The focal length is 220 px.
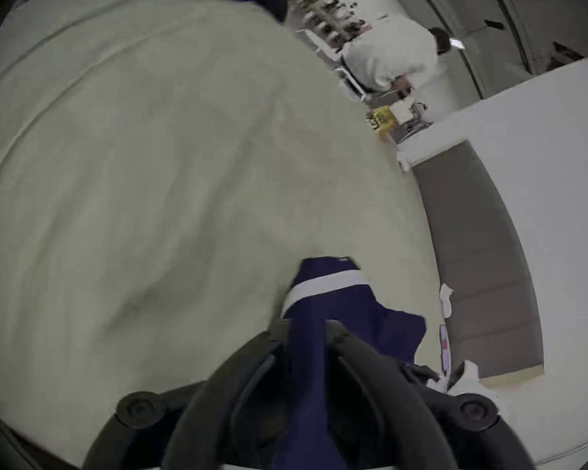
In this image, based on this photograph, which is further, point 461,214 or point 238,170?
point 461,214

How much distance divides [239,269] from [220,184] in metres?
0.09

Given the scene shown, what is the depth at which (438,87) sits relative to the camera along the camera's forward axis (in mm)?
6003

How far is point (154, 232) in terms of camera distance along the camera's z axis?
0.512 ft

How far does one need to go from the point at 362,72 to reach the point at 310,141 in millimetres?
1065

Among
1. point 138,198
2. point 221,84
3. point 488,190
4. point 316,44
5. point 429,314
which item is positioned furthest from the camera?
point 316,44

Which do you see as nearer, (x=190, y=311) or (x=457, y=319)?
(x=190, y=311)

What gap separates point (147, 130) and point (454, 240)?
1.01m

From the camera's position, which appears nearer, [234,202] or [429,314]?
[234,202]

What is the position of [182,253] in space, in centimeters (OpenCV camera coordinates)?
(-9.5, 1.6, 16.9)

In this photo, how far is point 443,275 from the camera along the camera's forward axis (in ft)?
2.40

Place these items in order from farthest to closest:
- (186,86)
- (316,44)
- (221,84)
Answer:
(316,44) → (221,84) → (186,86)

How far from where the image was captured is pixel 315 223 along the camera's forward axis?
0.970ft

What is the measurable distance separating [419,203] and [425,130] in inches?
35.04

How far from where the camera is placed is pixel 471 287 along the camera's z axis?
61.3 centimetres

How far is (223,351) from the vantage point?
163 mm

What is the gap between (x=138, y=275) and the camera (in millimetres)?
140

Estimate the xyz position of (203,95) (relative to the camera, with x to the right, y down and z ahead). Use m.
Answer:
(-0.122, -0.182, 0.231)

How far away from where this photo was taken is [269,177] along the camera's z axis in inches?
10.38

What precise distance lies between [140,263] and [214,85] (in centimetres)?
25.4

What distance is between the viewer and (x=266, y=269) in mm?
220

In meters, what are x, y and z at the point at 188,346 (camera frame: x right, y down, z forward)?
(-0.086, 0.089, 0.148)

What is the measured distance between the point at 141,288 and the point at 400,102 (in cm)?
90.3
